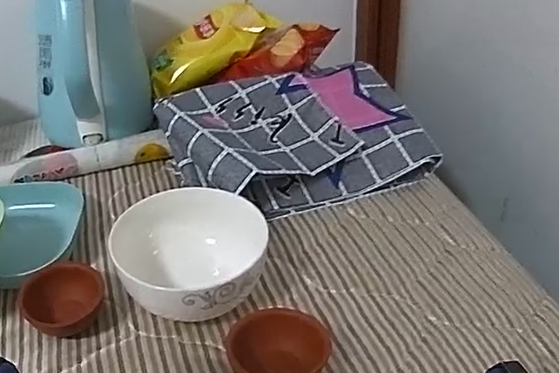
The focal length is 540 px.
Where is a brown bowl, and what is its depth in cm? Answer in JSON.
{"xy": [276, 348], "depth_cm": 38.0}
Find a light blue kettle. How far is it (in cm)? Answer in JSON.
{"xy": [92, 69], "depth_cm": 54.3}
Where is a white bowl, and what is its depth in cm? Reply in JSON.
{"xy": [185, 249], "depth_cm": 44.8}
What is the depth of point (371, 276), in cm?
44.9
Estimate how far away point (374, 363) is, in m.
0.37
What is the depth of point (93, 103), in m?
0.56
